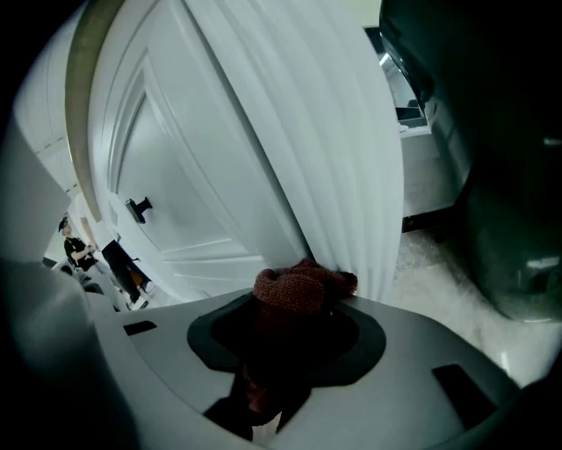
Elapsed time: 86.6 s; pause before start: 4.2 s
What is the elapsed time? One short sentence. The elapsed time is 86.6 s.
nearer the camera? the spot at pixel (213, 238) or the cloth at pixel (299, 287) cloth at pixel (299, 287)
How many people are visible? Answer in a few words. One person
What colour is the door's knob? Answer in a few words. Black
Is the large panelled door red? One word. No
